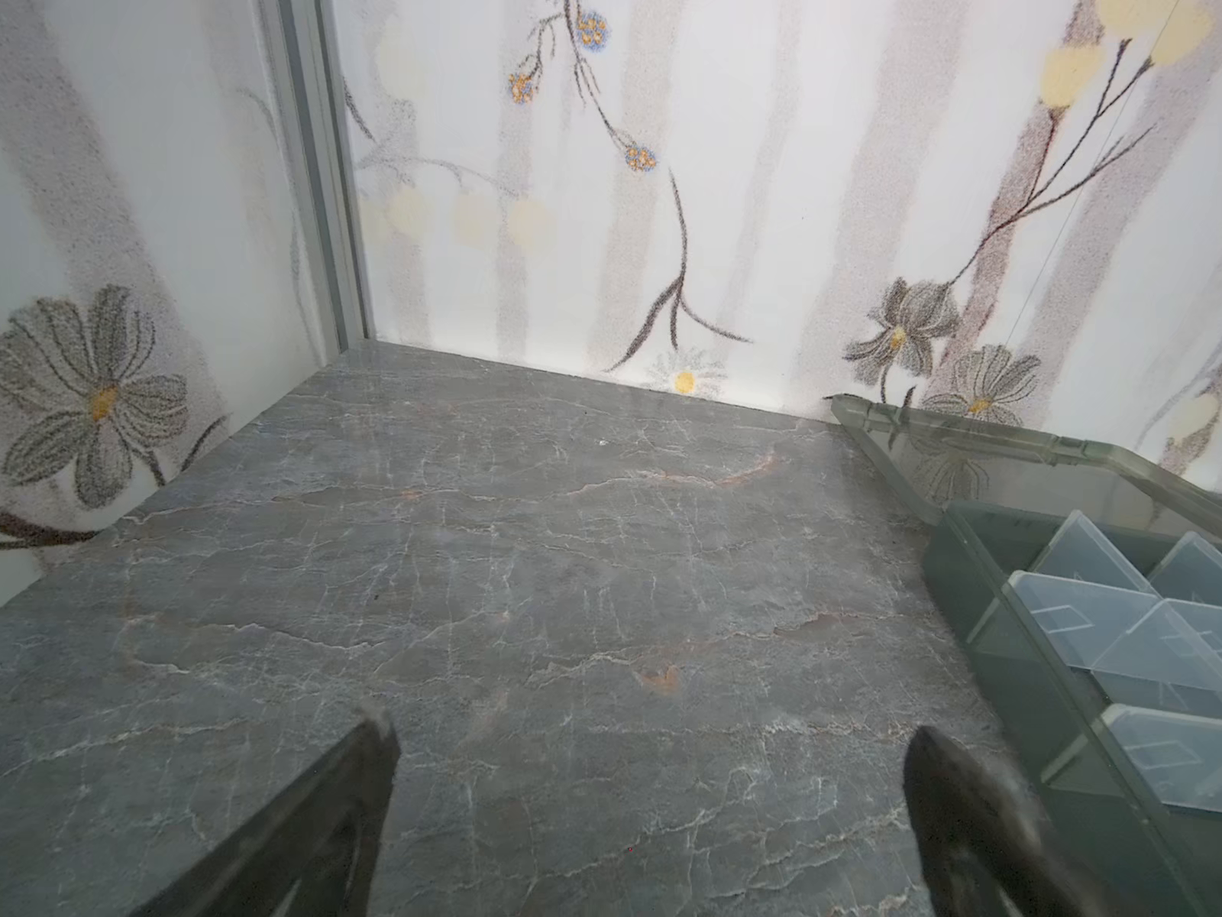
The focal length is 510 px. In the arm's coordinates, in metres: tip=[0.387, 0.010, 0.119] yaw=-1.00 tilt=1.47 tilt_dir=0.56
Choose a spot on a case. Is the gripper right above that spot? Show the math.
Case: pixel (961, 571)
Going straight down, the gripper lands: below the picture
Offset right in the picture ≈ 0.188 m
Offset up in the picture ≈ 0.149 m
Picture right, in the arm's axes = (cos(yaw), sin(yaw)) = (cos(-1.00), sin(-1.00)) = (0.540, -0.841)
Picture up, in the arm's axes = (-sin(yaw), cos(yaw)) = (0.841, 0.540)
Move = offset right × picture right + offset up × picture up = 0.188 × (0.540, -0.841) + 0.149 × (0.841, 0.540) = (0.227, -0.078) m
Goal = tip + move = (0.387, 0.010) + (0.227, -0.078) = (0.614, -0.068) m
Length of the move = √(0.227² + (-0.078)²) = 0.240 m
Lined up (within 0.02 m)? 0.240 ≥ 0.02, so no
